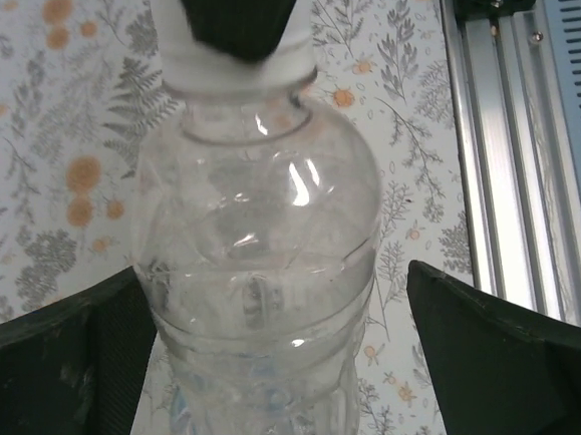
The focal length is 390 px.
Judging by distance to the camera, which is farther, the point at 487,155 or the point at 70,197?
the point at 70,197

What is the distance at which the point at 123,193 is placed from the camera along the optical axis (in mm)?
392

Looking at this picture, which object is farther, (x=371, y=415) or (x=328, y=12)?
(x=328, y=12)

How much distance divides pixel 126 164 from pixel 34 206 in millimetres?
110

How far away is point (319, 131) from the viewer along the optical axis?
374 mm

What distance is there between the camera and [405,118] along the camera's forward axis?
369mm

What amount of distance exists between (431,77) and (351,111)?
0.082 metres

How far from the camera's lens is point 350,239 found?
0.346 meters

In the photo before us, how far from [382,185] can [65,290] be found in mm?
322

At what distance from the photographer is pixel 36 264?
0.389 metres

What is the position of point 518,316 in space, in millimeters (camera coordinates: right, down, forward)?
(52, 23, 90)

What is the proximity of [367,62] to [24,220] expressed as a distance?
1.268 feet

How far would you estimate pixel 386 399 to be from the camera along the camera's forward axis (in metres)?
0.322

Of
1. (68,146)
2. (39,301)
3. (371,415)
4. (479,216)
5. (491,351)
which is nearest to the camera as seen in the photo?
(491,351)

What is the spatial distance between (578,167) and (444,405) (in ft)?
1.042

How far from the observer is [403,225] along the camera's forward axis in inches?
13.75

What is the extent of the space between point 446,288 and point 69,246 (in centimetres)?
38.3

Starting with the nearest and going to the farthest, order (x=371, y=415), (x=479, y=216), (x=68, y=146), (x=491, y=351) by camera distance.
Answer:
(x=491, y=351) → (x=371, y=415) → (x=479, y=216) → (x=68, y=146)

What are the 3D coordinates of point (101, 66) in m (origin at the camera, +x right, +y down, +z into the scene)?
(-0.209, -0.168, 0.428)

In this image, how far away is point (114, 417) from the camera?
0.108 meters

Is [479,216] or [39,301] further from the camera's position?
[39,301]

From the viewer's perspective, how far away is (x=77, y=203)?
1.301ft

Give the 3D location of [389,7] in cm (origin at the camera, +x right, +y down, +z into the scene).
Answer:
(10.0, -21.2, 39.6)
